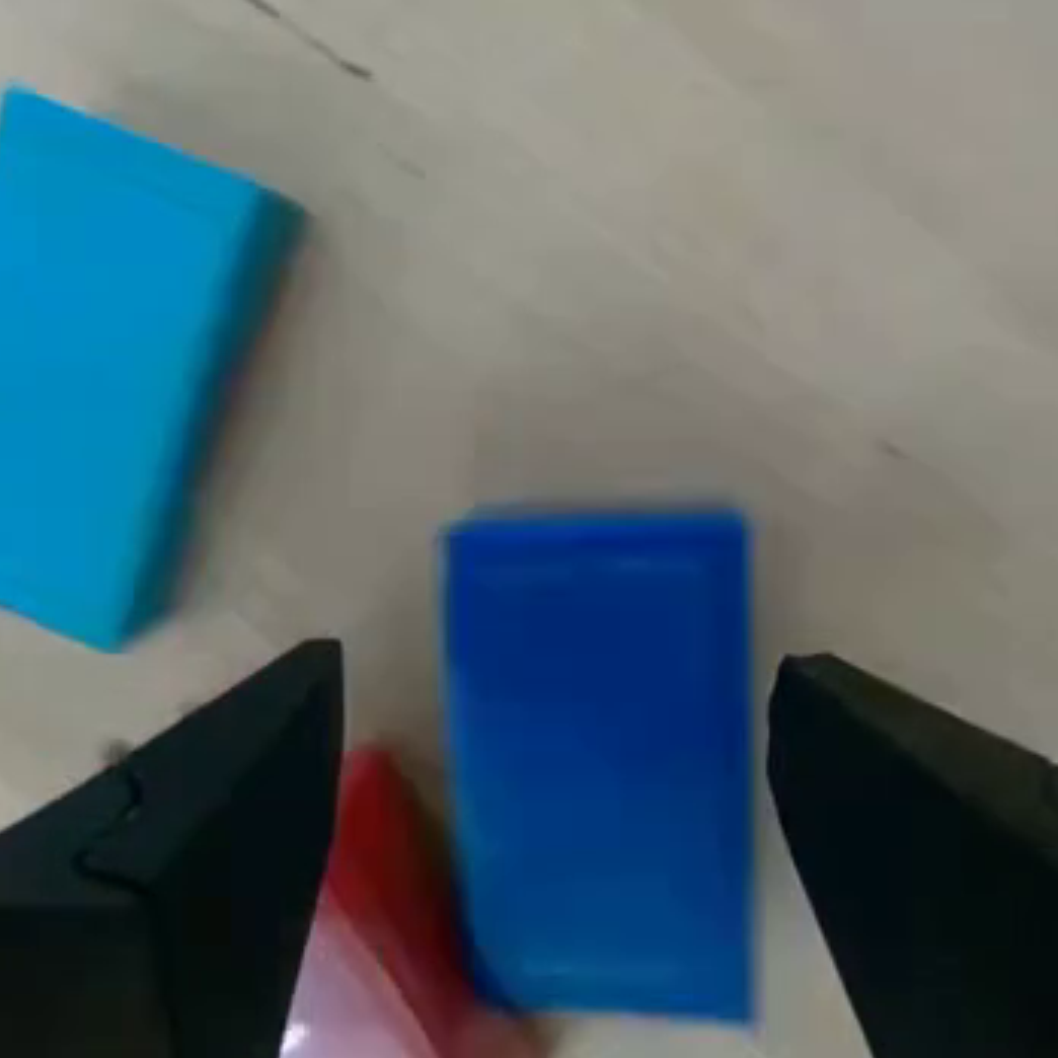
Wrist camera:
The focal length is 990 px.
(1) With the gripper camera fixed, should the light blue block at column 86, row 369 be shifted right or left to centre it horizontally?
1) left
2) right
Solution: 2)
(2) Is the dark blue block at column 600, row 767 under 7cm wide?
1) No
2) Yes
Solution: 2)
(3) If the dark blue block at column 600, row 767 had to go to where the light blue block at column 86, row 369 is, what would the move be in the camera's left/right, up/down and forward/back directions?
1) 5.7cm left; 4.3cm up; 0.7cm forward
2) 5.7cm left; 4.3cm down; 0.7cm forward
3) 5.7cm right; 4.3cm down; 0.7cm forward
4) 5.7cm right; 4.3cm up; 0.7cm forward
Solution: 1)
